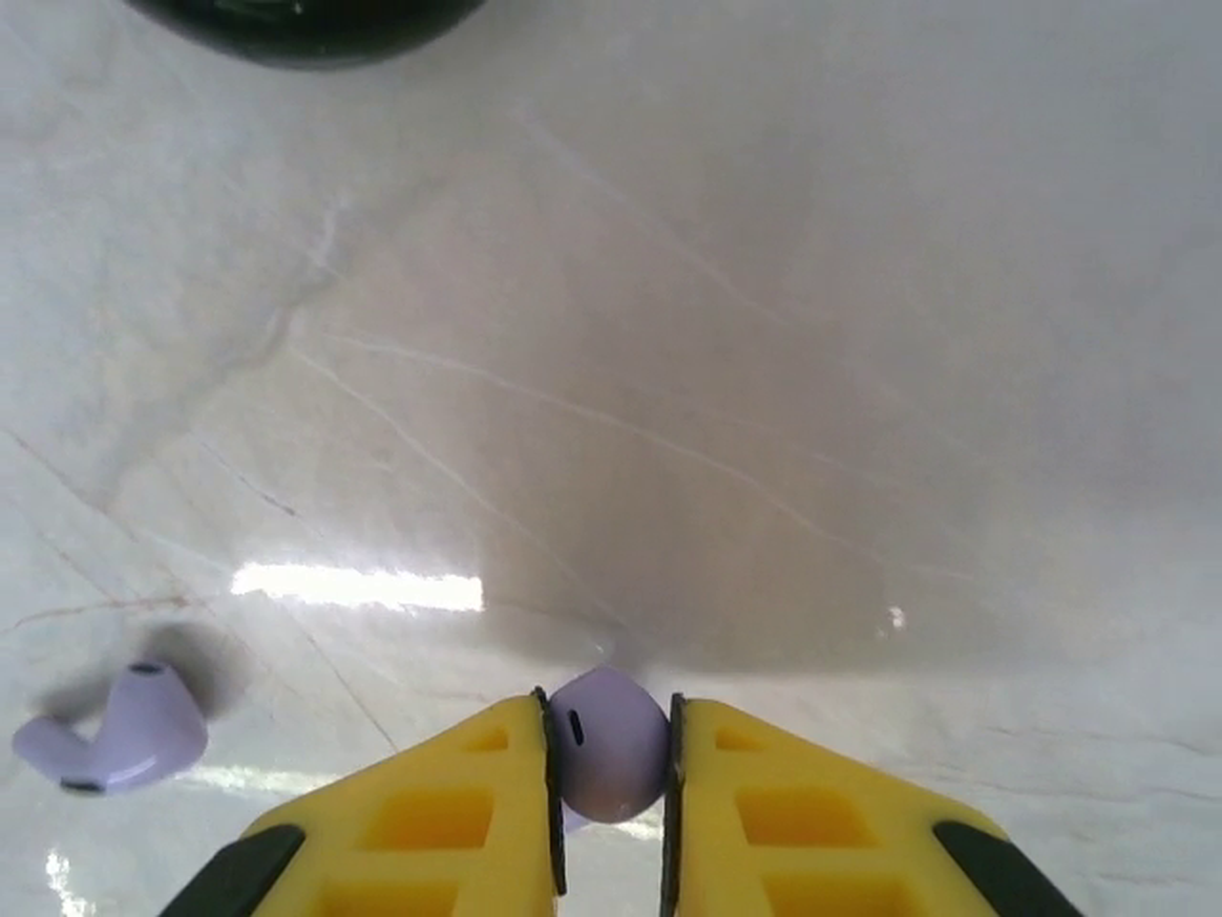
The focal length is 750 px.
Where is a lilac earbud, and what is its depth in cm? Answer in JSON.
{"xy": [149, 736], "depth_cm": 10.2}
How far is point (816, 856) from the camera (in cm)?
5.7
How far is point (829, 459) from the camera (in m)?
0.090
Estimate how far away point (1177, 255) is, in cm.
7.8
